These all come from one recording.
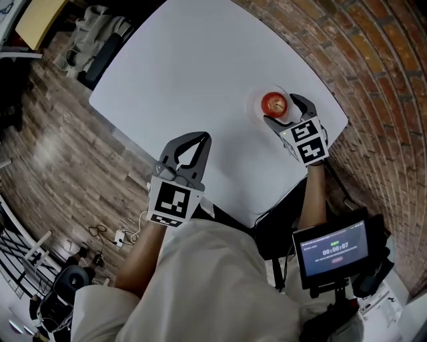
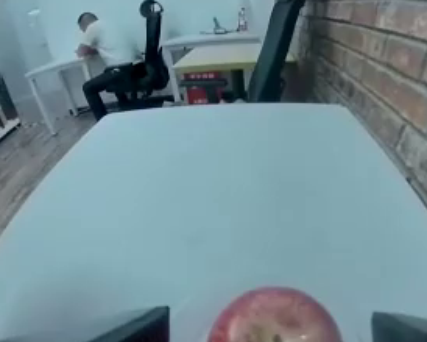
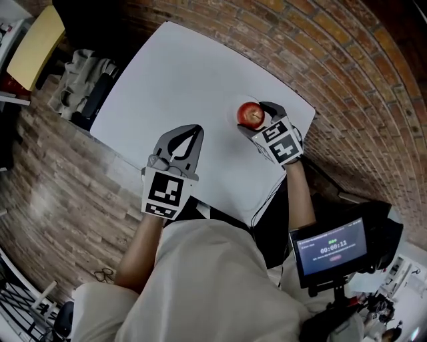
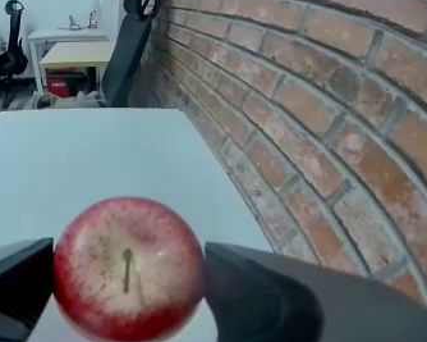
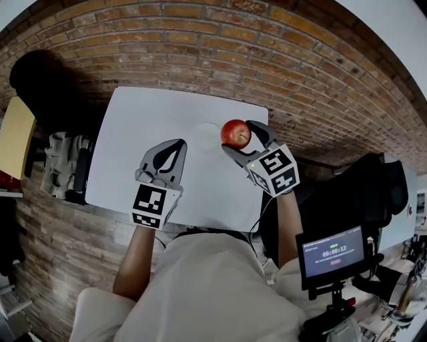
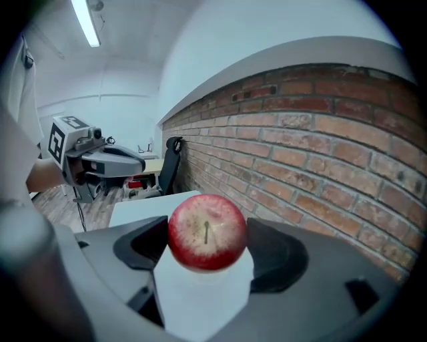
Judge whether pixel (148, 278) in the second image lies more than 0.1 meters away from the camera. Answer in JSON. {"result": true}
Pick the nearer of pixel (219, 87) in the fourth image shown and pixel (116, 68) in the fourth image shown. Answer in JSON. {"result": "pixel (219, 87) in the fourth image shown"}
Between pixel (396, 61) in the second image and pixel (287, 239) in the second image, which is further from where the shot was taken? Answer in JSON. {"result": "pixel (396, 61) in the second image"}
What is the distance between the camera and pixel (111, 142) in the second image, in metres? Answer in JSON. {"result_m": 0.479}
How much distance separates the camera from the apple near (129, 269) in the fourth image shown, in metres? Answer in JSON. {"result_m": 0.066}
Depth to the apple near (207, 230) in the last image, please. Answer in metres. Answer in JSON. {"result_m": 0.067}
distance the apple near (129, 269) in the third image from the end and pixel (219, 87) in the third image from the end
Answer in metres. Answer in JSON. {"result_m": 0.479}
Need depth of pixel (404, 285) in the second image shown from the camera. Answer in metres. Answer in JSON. {"result_m": 0.160}
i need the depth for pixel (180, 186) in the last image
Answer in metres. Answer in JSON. {"result_m": 1.246}
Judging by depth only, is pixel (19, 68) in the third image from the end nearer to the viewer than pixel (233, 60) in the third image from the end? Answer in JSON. {"result": false}
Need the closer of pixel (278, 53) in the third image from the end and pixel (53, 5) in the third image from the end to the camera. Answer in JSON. {"result": "pixel (278, 53) in the third image from the end"}
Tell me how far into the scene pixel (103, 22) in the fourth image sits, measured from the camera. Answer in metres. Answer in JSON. {"result_m": 1.596}
